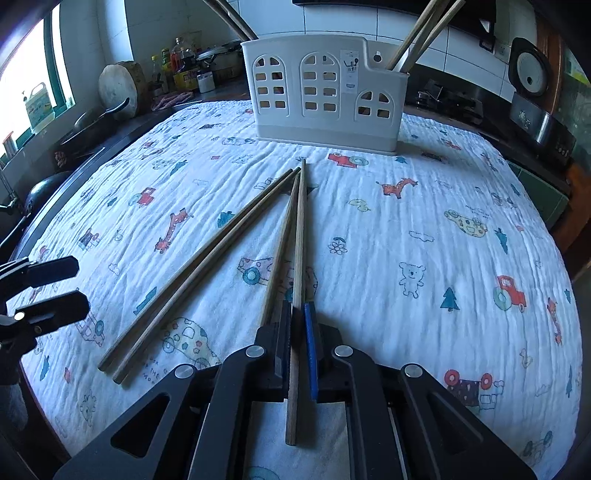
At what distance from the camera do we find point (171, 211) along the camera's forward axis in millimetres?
196

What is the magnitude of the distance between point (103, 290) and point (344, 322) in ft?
0.636

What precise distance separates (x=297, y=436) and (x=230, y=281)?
10.3 cm

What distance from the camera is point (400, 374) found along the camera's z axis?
2.59 inches

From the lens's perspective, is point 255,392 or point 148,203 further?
point 148,203

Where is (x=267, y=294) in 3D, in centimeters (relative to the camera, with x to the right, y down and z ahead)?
(-1.6, 2.6, 13.4)

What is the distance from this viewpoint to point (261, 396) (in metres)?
0.065

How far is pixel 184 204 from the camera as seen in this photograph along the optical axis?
201 mm

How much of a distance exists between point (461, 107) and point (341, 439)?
0.929 metres

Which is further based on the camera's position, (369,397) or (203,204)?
(203,204)

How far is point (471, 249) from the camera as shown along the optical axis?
148 millimetres

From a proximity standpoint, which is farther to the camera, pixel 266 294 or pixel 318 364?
pixel 266 294

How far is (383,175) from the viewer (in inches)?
8.30

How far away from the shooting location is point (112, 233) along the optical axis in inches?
7.30

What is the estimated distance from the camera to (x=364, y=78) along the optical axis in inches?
7.01

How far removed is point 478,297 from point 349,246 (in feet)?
0.350

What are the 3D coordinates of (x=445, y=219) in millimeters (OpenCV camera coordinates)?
(134, -28, 169)

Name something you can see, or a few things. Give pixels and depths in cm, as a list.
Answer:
- cloth-covered table (425, 207): 17.9 cm
- white holder (325, 96): 20.7 cm
